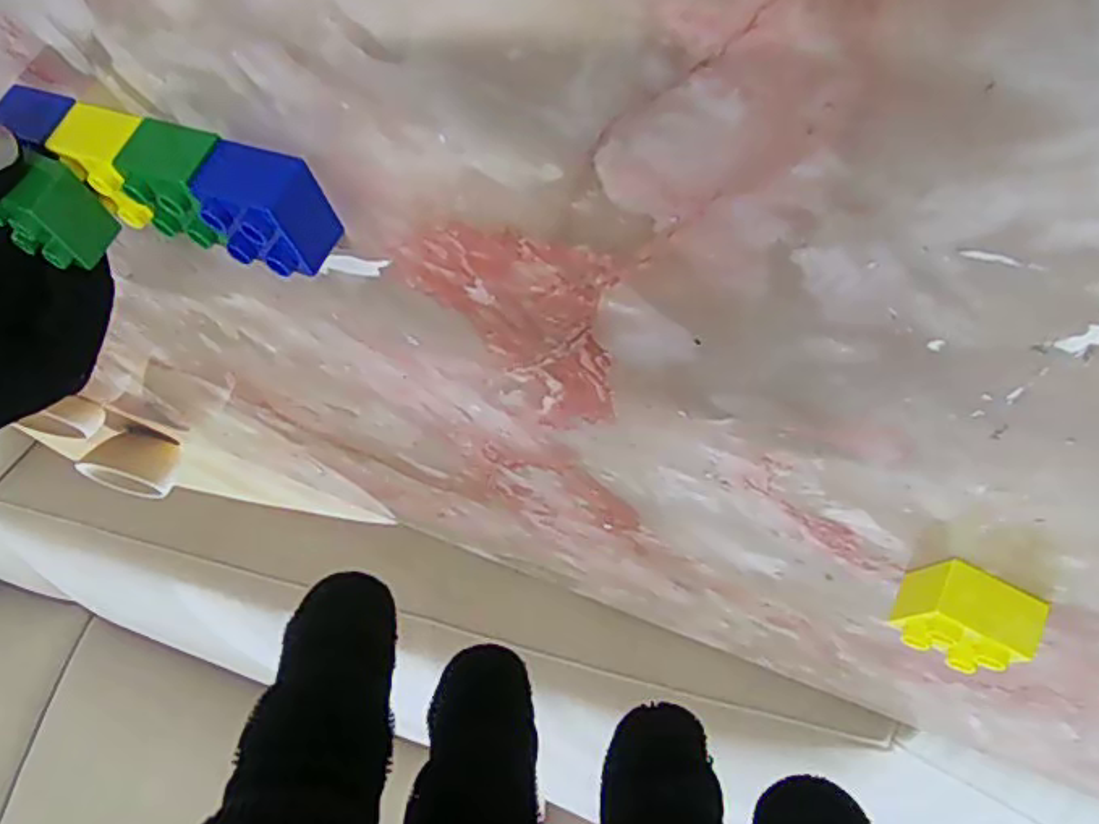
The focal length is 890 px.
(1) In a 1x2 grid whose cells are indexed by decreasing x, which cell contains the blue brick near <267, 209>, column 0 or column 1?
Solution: Column 1.
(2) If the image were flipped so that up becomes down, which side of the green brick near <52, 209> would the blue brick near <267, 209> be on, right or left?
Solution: Right.
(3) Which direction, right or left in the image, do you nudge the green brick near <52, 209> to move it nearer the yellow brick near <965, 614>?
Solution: Right.
